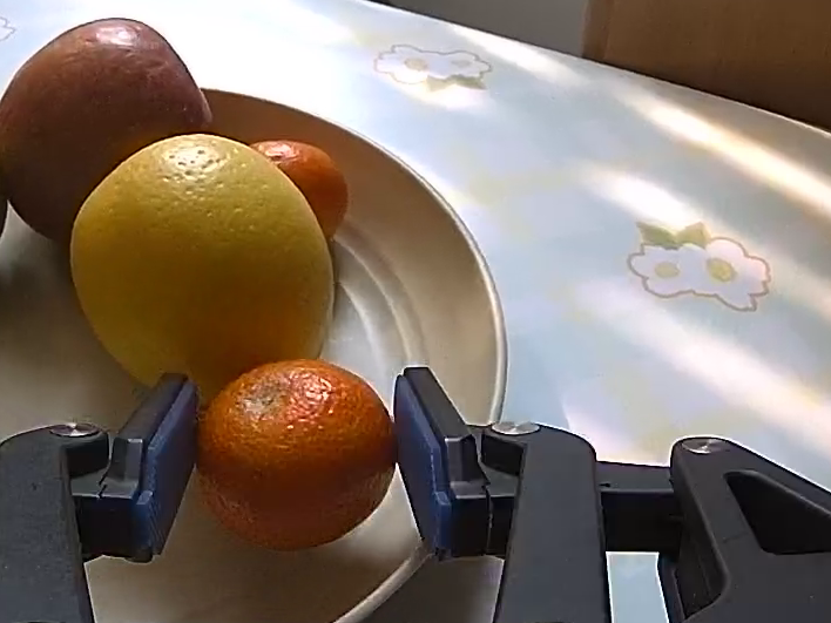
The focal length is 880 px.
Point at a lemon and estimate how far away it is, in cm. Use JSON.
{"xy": [202, 272], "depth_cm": 17.4}
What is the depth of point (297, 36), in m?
0.357
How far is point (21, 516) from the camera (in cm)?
7.7
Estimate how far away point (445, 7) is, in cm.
106.1
